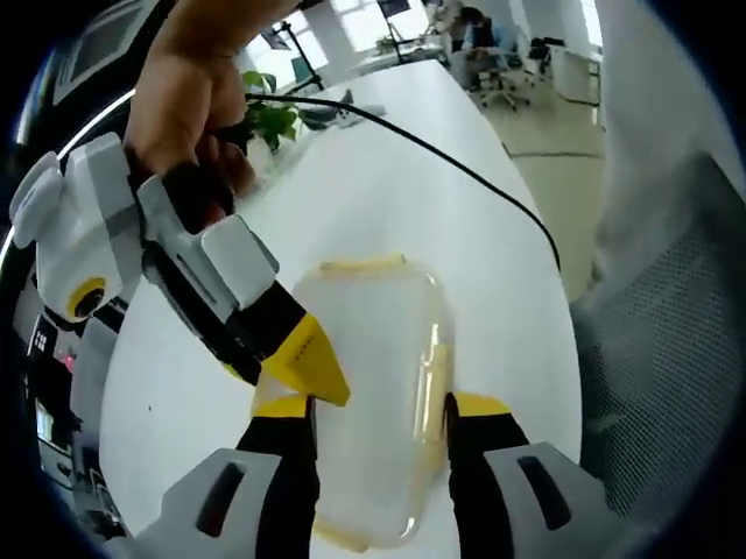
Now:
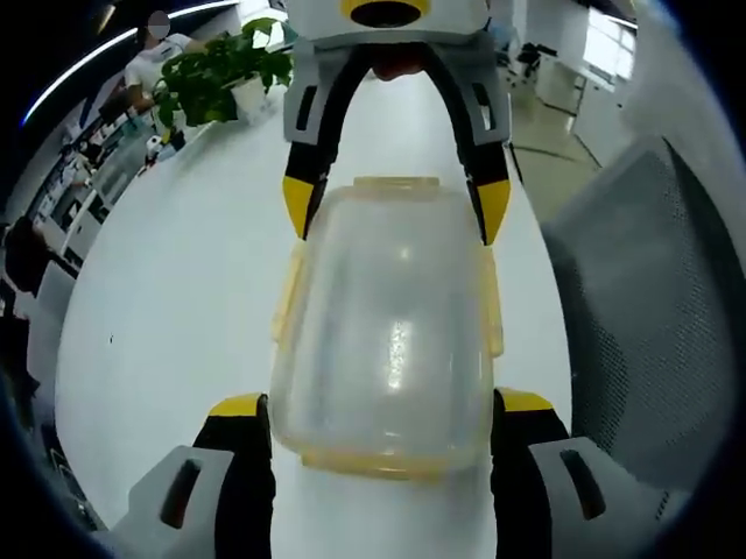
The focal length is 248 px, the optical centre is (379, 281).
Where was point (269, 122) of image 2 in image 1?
[277, 186]
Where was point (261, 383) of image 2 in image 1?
hidden
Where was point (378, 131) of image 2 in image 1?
[380, 191]
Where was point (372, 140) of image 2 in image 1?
[373, 207]
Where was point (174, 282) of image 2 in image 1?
[197, 370]
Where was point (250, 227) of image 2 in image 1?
hidden
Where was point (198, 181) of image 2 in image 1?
hidden
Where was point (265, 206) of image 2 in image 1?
hidden
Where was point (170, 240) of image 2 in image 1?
hidden
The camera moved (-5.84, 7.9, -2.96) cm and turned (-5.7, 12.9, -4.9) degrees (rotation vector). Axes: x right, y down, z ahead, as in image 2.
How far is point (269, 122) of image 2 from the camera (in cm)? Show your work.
Same point in image 1: (277, 186)
Lens distortion: too large to triangulate
Estimated depth ~ 43.3 cm
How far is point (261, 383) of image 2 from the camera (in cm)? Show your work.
Same point in image 1: hidden, so can't triangulate
Estimated depth ~ 18.0 cm
